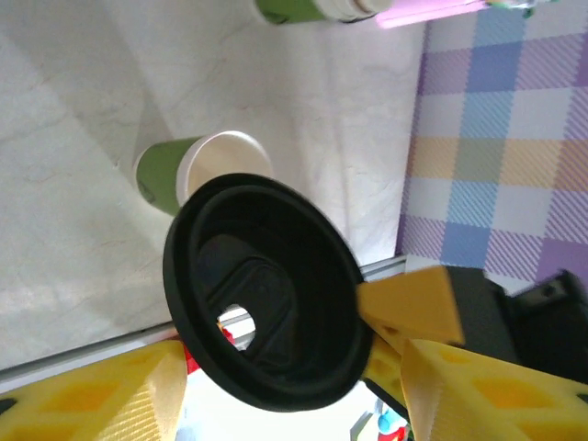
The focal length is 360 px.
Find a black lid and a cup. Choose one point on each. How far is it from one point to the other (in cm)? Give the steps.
Black lid: at (250, 243), depth ≈ 14.4 cm
Cup: at (172, 169), depth ≈ 26.6 cm
Gap across the image ≈ 8.5 cm
Depth gap = 26.6 − 14.4 = 12.2 cm
Distance = √(gap across the image² + depth gap²) = √(8.5² + 12.2²) = 14.9 cm
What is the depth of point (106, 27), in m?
0.291
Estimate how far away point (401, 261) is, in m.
0.818
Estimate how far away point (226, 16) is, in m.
0.372
